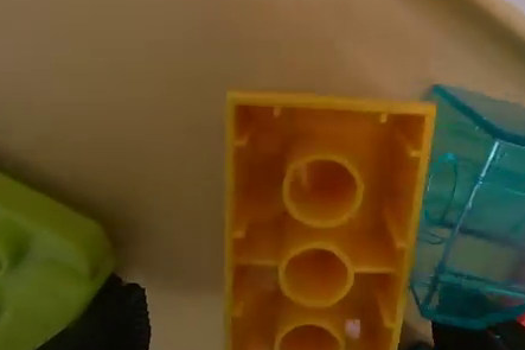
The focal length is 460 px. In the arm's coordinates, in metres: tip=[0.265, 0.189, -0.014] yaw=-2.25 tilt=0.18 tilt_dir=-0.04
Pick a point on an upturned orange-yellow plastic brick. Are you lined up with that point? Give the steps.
Upturned orange-yellow plastic brick: pixel (317, 215)
Spot straight below the gripper: (289, 306)
Error right in the image ≈ 0.006 m
Error up in the image ≈ 0.028 m
Image right, in the arm's axes = (cos(yaw), sin(yaw)) = (cos(-2.25), sin(-2.25)) = (-0.628, -0.778)
Image up, in the arm's axes = (-sin(yaw), cos(yaw)) = (0.778, -0.628)
Move = error right × image right + error up × image up = 0.006 × (-0.628, -0.778) + 0.028 × (0.778, -0.628) = (0.018, -0.022) m
Goal = tip + move = (0.265, 0.189) + (0.018, -0.022) = (0.283, 0.167) m
Distance to move = √(0.018² + (-0.022)²) = 0.028 m
Lined up (within 0.02 m)? 0.028 ≥ 0.02, so no
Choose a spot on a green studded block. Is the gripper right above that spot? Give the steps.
Green studded block: pixel (29, 217)
Spot straight below the gripper: (289, 306)
Error right in the image ≈ -0.047 m
Error up in the image ≈ 0.023 m
Image right, in the arm's axes = (cos(yaw), sin(yaw)) = (cos(-2.25), sin(-2.25)) = (-0.628, -0.778)
Image up, in the arm's axes = (-sin(yaw), cos(yaw)) = (0.778, -0.628)
Move = error right × image right + error up × image up = -0.047 × (-0.628, -0.778) + 0.023 × (0.778, -0.628) = (0.047, 0.022) m
Goal = tip + move = (0.265, 0.189) + (0.047, 0.022) = (0.312, 0.211) m
Distance to move = √(0.047² + 0.022²) = 0.052 m
Lined up (within 0.02 m)? 0.052 ≥ 0.02, so no
